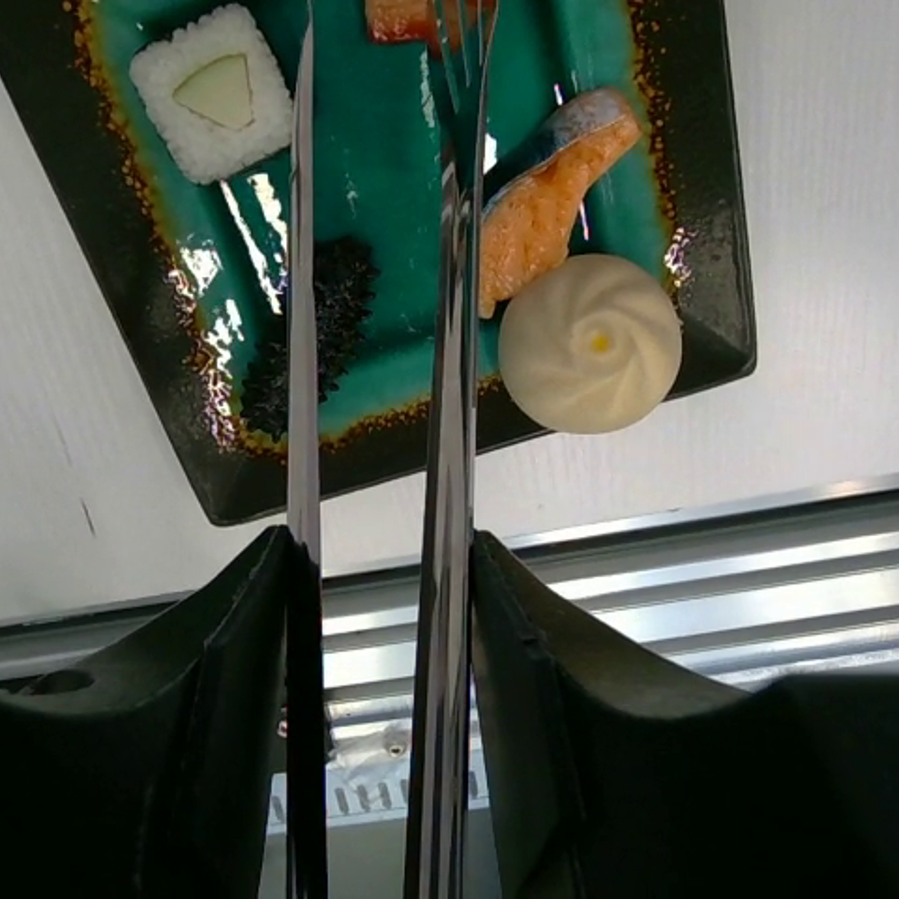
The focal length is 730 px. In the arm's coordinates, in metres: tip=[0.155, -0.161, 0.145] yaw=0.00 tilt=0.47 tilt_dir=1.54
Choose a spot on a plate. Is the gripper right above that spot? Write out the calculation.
Plate: at (188, 257)
Where the gripper would land: (382, 379)
Gap right in the picture ≈ -0.066 m
Gap up in the picture ≈ 0.043 m
Picture right, in the arm's axes = (cos(yaw), sin(yaw)) = (cos(0.00), sin(0.00)) = (1.000, 0.000)
Picture up, in the arm's axes = (-sin(yaw), cos(yaw)) = (0.000, 1.000)
Move = gap right × picture right + gap up × picture up = -0.066 × (1.000, 0.000) + 0.043 × (0.000, 1.000) = (-0.066, 0.043) m
New position = tip + move = (0.155, -0.161) + (-0.066, 0.043) = (0.089, -0.118) m
Distance to move = √((-0.066)² + 0.043²) = 0.079 m
Lined up (within 0.02 m)? 0.079 ≥ 0.02, so no
